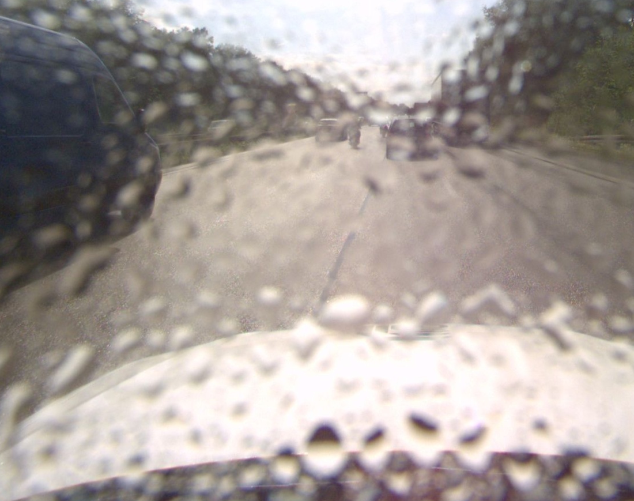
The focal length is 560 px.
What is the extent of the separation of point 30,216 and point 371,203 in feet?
17.2

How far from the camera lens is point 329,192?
11415 mm

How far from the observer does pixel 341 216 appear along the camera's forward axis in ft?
28.6

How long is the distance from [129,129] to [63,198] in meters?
1.40

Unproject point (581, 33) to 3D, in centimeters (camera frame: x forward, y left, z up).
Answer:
(4478, -2384, 1872)

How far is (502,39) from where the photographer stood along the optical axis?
184ft

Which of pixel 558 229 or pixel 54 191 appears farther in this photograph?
pixel 558 229

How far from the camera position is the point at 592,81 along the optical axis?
30077 mm

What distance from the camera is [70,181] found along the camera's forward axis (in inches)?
272

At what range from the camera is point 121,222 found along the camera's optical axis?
8.13 m

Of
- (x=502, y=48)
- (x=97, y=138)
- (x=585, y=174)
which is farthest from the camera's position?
(x=502, y=48)

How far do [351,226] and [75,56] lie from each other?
4.10 meters

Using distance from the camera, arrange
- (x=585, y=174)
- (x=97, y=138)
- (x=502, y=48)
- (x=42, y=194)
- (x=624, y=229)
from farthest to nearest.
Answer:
(x=502, y=48) > (x=585, y=174) > (x=97, y=138) > (x=624, y=229) > (x=42, y=194)

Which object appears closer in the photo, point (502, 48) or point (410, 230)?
point (410, 230)

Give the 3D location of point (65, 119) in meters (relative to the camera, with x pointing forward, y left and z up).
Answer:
(6.75, 2.86, 1.52)

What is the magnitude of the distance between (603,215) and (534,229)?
1593mm

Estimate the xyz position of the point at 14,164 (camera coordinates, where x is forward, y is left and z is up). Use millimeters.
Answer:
(6017, 2972, 897)

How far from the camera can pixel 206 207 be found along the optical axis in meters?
10.2

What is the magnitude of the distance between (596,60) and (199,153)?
22.3 meters

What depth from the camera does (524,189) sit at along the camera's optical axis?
11017 mm

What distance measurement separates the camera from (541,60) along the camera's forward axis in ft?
149

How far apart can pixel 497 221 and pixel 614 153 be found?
47.7 feet

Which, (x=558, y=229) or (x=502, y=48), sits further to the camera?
(x=502, y=48)
